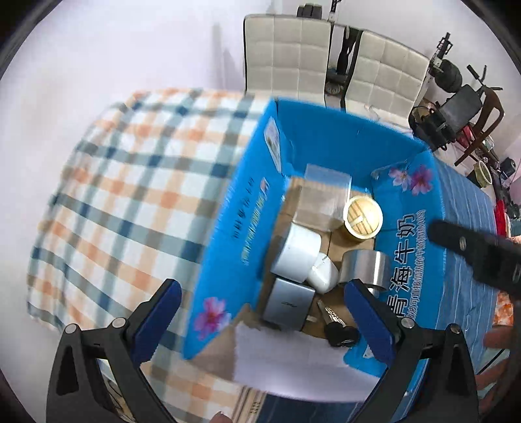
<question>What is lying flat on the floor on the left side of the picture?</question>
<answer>A plaid cloth or mat</answer>
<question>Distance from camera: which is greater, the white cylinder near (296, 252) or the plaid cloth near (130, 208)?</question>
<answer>Of the two, the white cylinder near (296, 252) and the plaid cloth near (130, 208), the farther is the plaid cloth.</answer>
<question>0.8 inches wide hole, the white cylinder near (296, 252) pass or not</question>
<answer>no</answer>
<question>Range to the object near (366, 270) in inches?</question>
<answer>The camera sees the object near (366, 270) at a depth of 8.6 inches.</answer>
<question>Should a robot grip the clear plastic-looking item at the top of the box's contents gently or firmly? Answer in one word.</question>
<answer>Gently</answer>
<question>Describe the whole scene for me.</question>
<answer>An open blue box with printed flowers sits in the middle, holding several small white, clear and dark items. A checked cloth is spread out to the left, and dark gripper fingers show at the bottom and right edges. White cushion-like panels and some clutter, including what looks like chair parts, are in the background.</answer>
